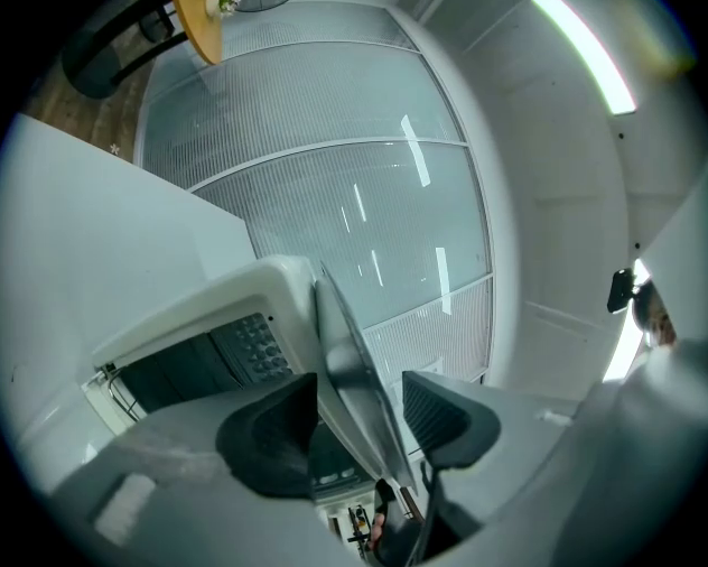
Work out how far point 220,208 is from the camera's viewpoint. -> Approximately 50.2 cm
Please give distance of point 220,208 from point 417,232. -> Approximately 100.1 cm
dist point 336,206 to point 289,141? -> Approximately 45.9 cm
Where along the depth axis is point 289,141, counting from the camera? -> Approximately 72.6 cm
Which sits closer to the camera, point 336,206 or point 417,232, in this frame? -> Point 336,206
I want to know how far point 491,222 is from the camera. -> Approximately 112.1 cm
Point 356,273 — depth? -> Approximately 92.4 cm
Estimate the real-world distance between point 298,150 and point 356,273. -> Approximately 75.0 cm
